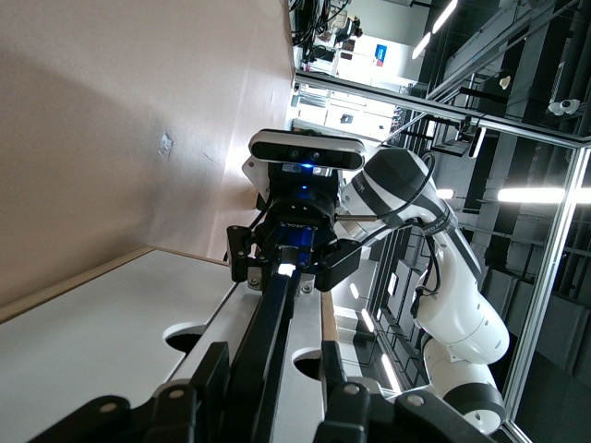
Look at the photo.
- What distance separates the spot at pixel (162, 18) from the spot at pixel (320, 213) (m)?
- 0.230 m
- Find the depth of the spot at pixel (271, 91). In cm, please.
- 100.4 cm
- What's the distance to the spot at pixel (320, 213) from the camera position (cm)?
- 36.1 cm
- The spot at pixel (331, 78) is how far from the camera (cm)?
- 136.5 cm
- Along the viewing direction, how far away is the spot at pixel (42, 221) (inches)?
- 9.0 in
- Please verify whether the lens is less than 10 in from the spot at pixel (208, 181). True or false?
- False
